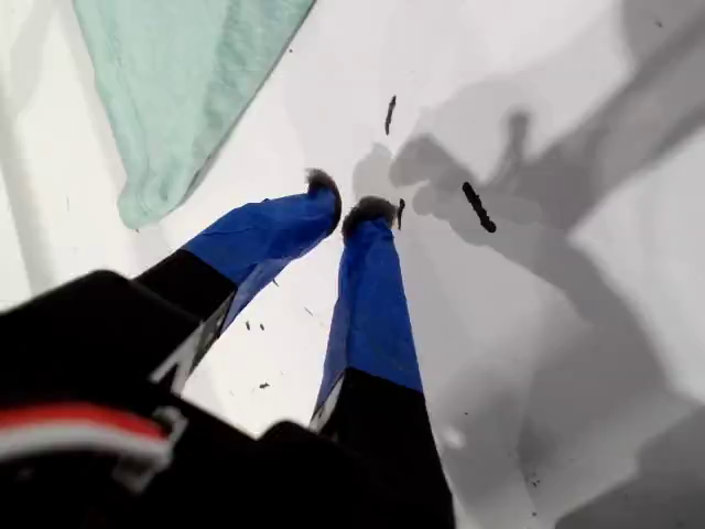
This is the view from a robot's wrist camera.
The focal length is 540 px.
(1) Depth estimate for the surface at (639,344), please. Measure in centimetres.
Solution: 14.6 cm
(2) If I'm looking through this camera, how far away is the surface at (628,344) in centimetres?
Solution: 14.8 cm
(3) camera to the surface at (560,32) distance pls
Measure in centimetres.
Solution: 13.1 cm
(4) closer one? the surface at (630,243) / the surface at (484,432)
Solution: the surface at (630,243)
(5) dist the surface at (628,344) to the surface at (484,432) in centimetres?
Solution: 6.0 cm
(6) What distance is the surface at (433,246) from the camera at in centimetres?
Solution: 17.2 cm
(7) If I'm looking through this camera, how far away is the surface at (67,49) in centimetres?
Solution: 25.1 cm
